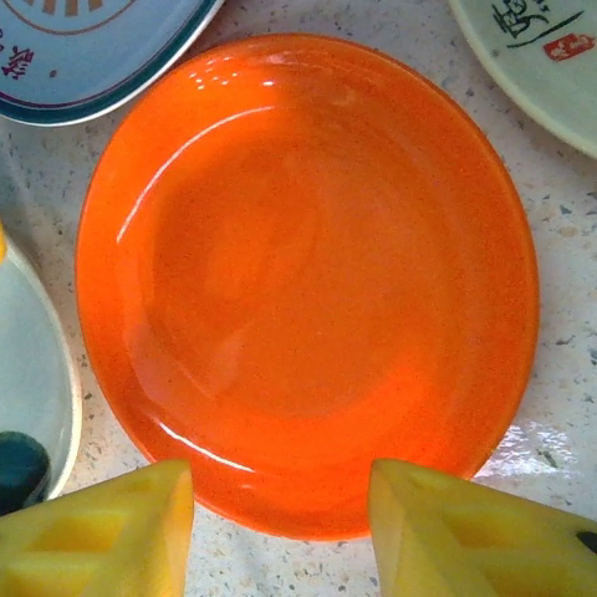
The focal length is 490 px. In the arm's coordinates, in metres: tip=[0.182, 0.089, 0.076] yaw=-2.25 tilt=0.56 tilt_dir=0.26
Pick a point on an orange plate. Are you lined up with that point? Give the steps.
Orange plate: pixel (309, 264)
Spot straight below the gripper: (372, 390)
Gap right in the image ≈ -0.022 m
Gap up in the image ≈ 0.038 m
Image right, in the arm's axes = (cos(yaw), sin(yaw)) = (cos(-2.25), sin(-2.25)) = (-0.628, -0.778)
Image up, in the arm's axes = (-sin(yaw), cos(yaw)) = (0.778, -0.628)
Move = gap right × image right + gap up × image up = -0.022 × (-0.628, -0.778) + 0.038 × (0.778, -0.628) = (0.043, -0.007) m
New position = tip + move = (0.182, 0.089) + (0.043, -0.007) = (0.225, 0.082) m
Distance to move = √(0.043² + (-0.007)²) = 0.044 m
Lined up (within 0.02 m)? 0.044 ≥ 0.02, so no
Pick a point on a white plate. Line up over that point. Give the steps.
White plate: pixel (582, 65)
Spot straight below the gripper: (372, 390)
Gap right in the image ≈ 0.049 m
Gap up in the image ≈ 0.084 m
Image right, in the arm's axes = (cos(yaw), sin(yaw)) = (cos(-2.25), sin(-2.25)) = (-0.628, -0.778)
Image up, in the arm's axes = (-sin(yaw), cos(yaw)) = (0.778, -0.628)
Move = gap right × image right + gap up × image up = 0.049 × (-0.628, -0.778) + 0.084 × (0.778, -0.628) = (0.035, -0.091) m
New position = tip + move = (0.182, 0.089) + (0.035, -0.091) = (0.217, -0.002) m
Distance to move = √(0.035² + (-0.091)²) = 0.097 m
Lined up to begin with (within 0.02 m)? 0.097 ≥ 0.02, so no
